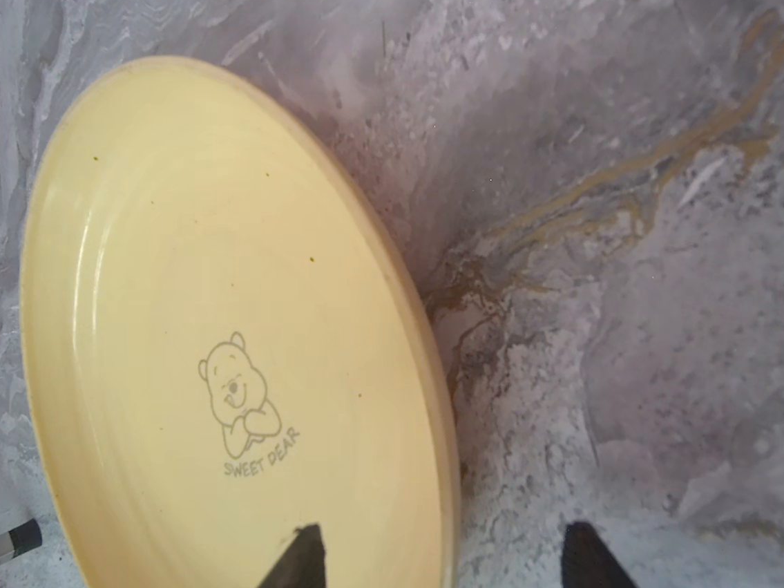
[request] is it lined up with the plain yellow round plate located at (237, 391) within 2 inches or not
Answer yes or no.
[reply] no
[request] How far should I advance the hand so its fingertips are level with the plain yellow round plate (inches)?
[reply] 2.7
